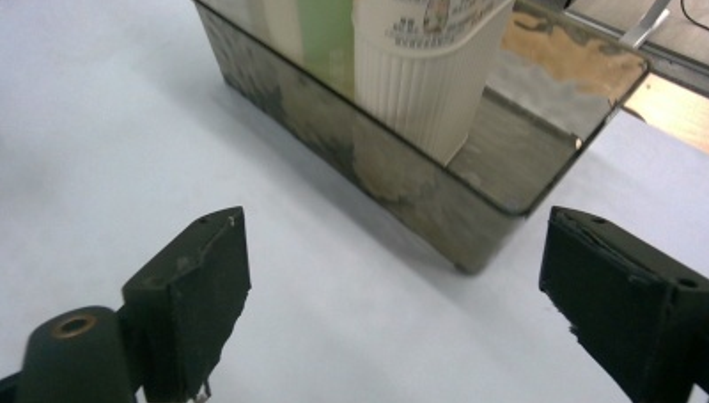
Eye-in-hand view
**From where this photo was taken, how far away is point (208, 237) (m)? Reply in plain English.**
Looking through the camera, point (208, 237) is about 0.081 m away.

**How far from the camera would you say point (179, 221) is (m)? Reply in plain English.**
Point (179, 221) is at a depth of 0.256 m.

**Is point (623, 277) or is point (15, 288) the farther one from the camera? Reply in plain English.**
Between point (623, 277) and point (15, 288), the object deeper in the scene is point (15, 288).

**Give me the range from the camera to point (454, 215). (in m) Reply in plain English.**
The range from the camera to point (454, 215) is 0.197 m.

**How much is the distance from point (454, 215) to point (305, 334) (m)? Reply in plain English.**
Between point (454, 215) and point (305, 334), the distance is 0.105 m.

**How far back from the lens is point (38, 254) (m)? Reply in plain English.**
Judging by eye, point (38, 254) is 0.245 m from the camera.

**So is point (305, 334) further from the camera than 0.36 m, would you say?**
no

